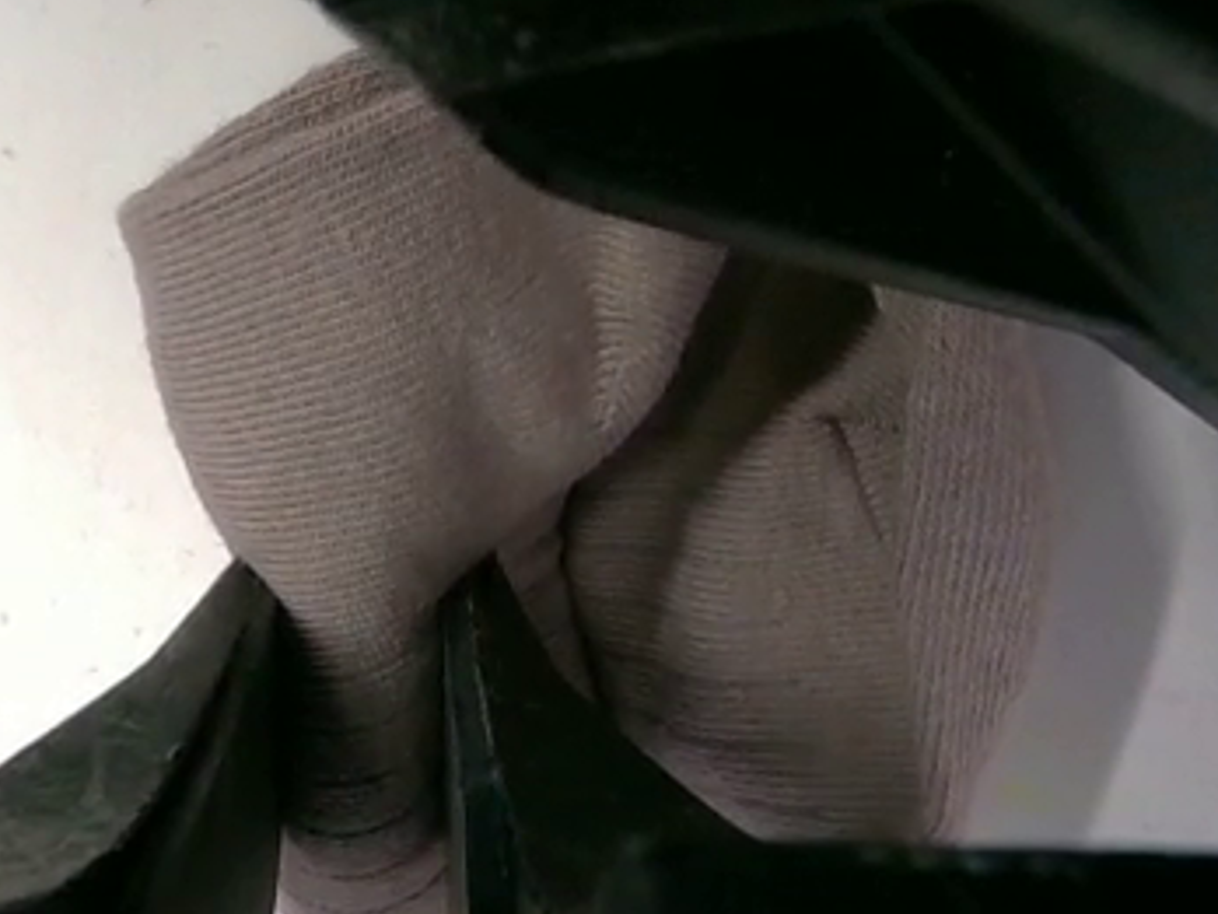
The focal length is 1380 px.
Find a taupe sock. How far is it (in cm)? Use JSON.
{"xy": [750, 485], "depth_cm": 12.8}
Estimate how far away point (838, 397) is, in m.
0.124
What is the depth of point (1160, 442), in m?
0.126
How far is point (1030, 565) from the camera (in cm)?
11.8
